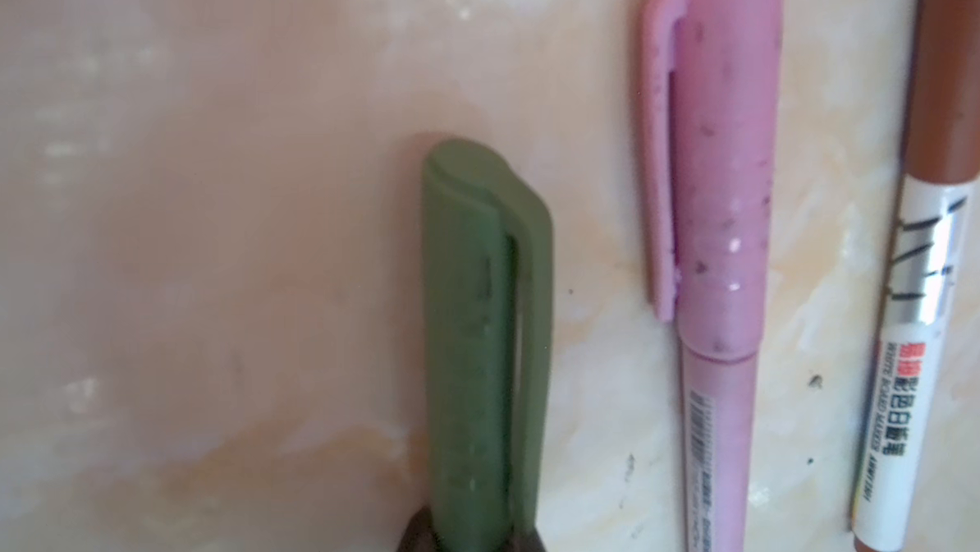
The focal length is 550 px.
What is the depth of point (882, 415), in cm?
12.0
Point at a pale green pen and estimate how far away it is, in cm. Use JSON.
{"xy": [483, 338], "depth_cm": 7.4}
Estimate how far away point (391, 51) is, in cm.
6.7
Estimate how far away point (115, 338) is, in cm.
6.8
